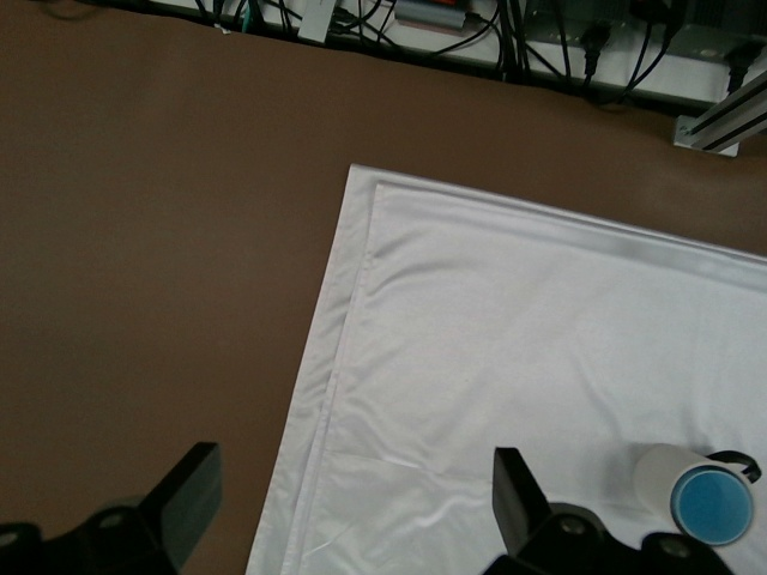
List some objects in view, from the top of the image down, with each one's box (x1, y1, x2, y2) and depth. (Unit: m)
1. black power plug: [580, 23, 611, 89]; 0.585 m
2. black power plug: [725, 41, 766, 93]; 0.582 m
3. white cloth: [248, 167, 767, 575]; 0.596 m
4. white mug: [633, 444, 761, 545]; 0.477 m

